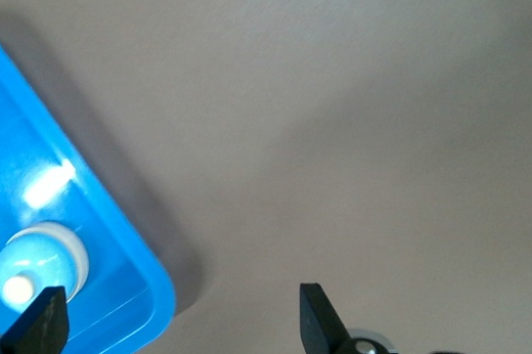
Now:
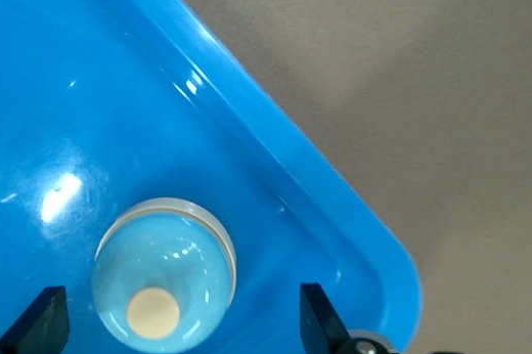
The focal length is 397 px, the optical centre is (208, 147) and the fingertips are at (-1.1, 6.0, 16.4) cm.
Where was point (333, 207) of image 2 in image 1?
[126, 246]
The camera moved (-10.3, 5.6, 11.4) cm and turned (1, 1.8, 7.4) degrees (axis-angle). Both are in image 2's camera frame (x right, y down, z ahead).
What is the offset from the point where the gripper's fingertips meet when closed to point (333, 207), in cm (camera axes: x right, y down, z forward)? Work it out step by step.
Same point in image 1: (126, 246)
Lens distortion: small
With the camera's turn undone = (126, 246) rotated by (-1, -1.8, -7.4) degrees = (127, 265)
Disparity in x = 127 − 333 = -206 px
Pixels from centre = 127 − 208 = -81 px
Depth = (focal length × move right − pixels from centre × move ahead) / disparity = (397 × (-10.3) − (-81) × 11.4) / (-206) = (-4089.1 − (-923.4)) / (-206) = -3165.7 / (-206) = 15.4 cm
Right of the camera = (x − centre x) × depth / focal length = (333 − 208) × 15.4 / 397 = 4.8 cm
Down from the camera = (y − centre y) × depth / focal length = (207 − 147) × 15.4 / 397 = 2.3 cm
Offset = (right, down, depth) − fingertips = (4.8, 2.3, 15.4) − (-1.1, 6.0, 16.4) = (5.9, -3.7, -1.0) cm
Between the fingers? no
